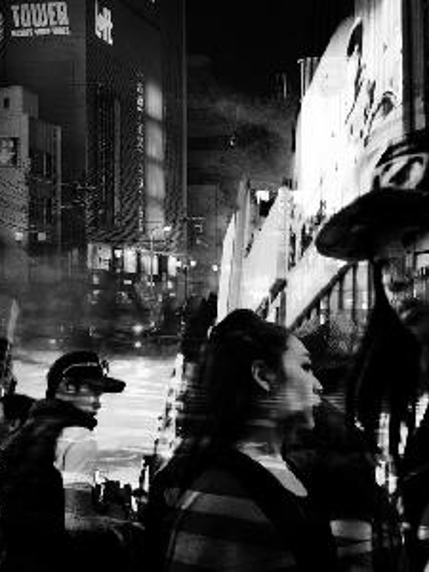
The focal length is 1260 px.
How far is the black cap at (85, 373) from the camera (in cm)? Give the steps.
Endpoints: (45, 389), (126, 384)
Actual size ≈ 27.5 cm
Size in the image = √((126 − 45)² + (389 − 384)²) = 81 px
Distance from the camera = focal length × actual size / size in the image = 1260 × 27.5 / 81 = 427.8 cm
